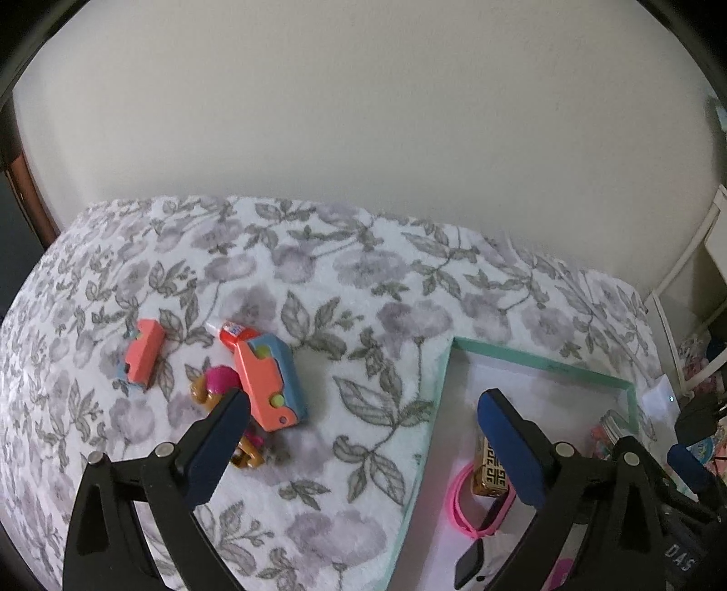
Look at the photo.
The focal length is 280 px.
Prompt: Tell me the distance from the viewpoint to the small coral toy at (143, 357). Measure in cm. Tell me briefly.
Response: 20.3 cm from the camera.

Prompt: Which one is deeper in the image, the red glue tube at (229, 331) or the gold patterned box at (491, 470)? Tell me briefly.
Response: Looks like the red glue tube.

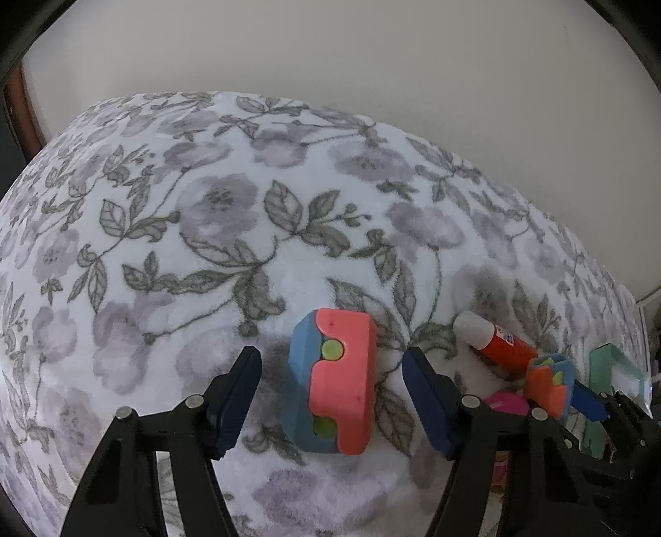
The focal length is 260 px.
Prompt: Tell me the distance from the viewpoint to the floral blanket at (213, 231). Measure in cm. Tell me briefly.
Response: 15.7 cm from the camera.

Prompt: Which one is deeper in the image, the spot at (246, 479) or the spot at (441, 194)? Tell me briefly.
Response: Looks like the spot at (441, 194).

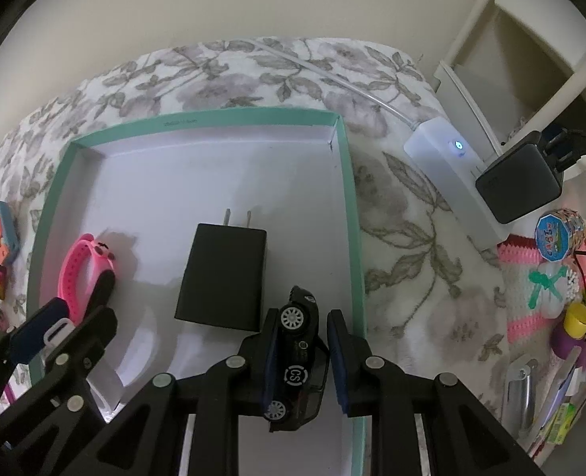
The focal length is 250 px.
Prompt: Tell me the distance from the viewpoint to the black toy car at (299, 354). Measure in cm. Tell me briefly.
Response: 9.8 cm from the camera.

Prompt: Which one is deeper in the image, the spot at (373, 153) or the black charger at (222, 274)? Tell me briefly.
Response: Looks like the spot at (373, 153).

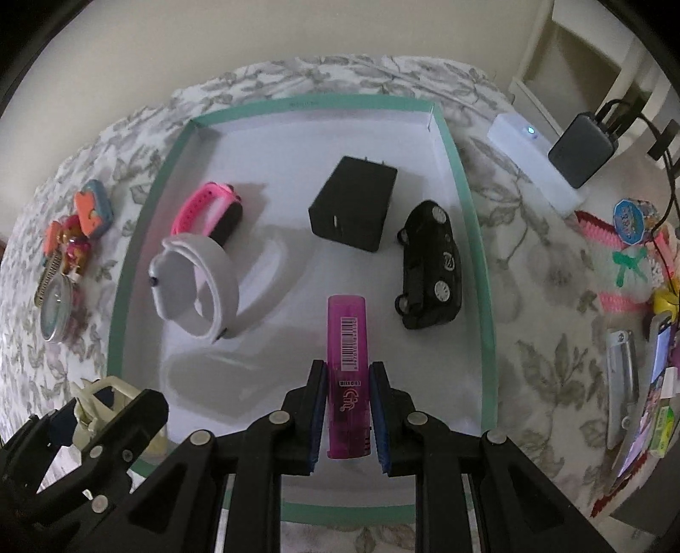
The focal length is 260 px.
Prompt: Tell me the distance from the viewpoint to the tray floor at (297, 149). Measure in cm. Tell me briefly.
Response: 18.8 cm from the camera.

